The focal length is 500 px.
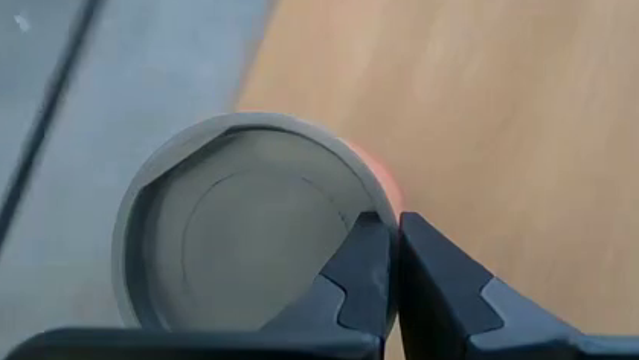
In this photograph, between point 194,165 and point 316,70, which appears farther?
point 316,70

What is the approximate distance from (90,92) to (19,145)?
0.781 ft

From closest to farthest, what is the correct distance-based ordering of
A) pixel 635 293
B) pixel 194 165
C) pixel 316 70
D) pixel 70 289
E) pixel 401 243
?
pixel 401 243 < pixel 194 165 < pixel 635 293 < pixel 316 70 < pixel 70 289

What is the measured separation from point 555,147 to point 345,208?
0.398 feet

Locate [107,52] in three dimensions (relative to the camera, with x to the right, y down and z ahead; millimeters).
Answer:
(-542, -328, 1267)

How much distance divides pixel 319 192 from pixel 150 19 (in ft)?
4.189

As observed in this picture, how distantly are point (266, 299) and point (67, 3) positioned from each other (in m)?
1.466

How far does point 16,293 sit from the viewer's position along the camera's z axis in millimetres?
1253

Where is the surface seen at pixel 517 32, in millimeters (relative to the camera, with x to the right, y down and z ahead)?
(84, -62, 202)

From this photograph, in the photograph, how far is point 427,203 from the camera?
0.672ft

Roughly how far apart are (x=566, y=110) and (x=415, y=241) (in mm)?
137

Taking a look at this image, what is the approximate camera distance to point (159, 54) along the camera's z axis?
3.987 feet

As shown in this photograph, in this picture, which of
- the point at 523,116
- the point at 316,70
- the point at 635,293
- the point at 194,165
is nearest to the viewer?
the point at 194,165

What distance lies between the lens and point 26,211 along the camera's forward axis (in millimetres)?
1277

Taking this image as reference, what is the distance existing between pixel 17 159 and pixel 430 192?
136.3cm

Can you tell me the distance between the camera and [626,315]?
6.93 inches

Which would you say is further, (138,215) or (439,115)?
(439,115)

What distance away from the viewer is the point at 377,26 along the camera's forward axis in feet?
0.729

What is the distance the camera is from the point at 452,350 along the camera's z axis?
2.59 inches

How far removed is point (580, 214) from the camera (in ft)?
0.608

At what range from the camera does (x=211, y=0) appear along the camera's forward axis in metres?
1.191

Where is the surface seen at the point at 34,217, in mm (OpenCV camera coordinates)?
(-711, 91, 1266)

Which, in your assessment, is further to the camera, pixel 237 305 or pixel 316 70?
pixel 316 70
